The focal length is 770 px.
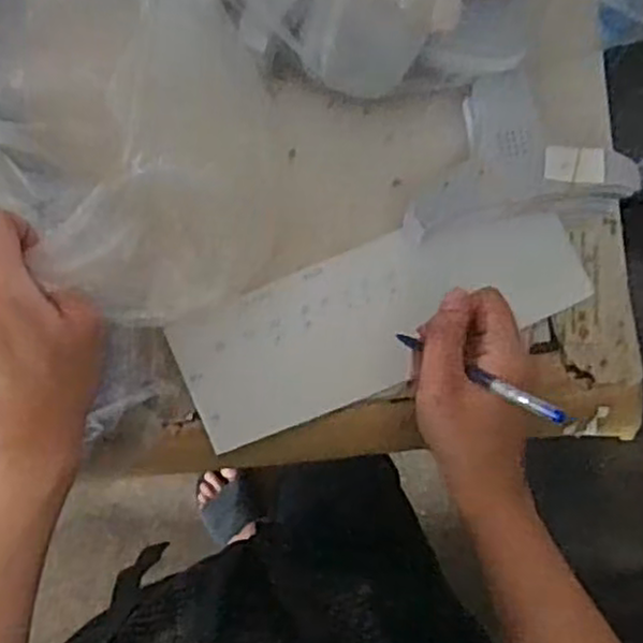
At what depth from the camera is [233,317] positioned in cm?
53.7

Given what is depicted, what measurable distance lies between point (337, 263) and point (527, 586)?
247 millimetres

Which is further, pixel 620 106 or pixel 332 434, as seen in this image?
pixel 620 106

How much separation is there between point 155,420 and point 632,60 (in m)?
0.850

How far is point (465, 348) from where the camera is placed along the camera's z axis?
47.3 cm

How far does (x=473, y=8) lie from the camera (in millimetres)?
514

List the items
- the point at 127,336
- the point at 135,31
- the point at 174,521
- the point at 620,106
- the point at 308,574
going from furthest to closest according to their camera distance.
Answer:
the point at 174,521 → the point at 620,106 → the point at 308,574 → the point at 127,336 → the point at 135,31

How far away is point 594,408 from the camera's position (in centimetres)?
54.6

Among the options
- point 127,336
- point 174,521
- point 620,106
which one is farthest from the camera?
point 174,521

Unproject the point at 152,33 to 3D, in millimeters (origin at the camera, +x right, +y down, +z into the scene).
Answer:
(-90, -152, 419)

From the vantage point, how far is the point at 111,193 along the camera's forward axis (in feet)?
1.325

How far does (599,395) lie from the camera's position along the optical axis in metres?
0.546

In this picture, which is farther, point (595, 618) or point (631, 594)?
point (631, 594)

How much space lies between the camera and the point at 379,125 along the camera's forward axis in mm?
570

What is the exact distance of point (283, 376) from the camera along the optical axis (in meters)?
0.540

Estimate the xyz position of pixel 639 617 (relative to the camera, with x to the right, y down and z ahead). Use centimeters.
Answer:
(57.1, 53.6, 137.5)

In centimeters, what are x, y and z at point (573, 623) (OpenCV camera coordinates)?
(14.0, 16.8, 42.2)

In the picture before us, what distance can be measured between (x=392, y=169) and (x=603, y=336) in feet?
0.631

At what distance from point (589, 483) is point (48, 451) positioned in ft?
4.140

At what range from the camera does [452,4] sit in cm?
47.1

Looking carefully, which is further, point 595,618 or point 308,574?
point 308,574

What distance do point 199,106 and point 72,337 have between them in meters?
0.155

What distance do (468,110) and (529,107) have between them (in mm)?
43
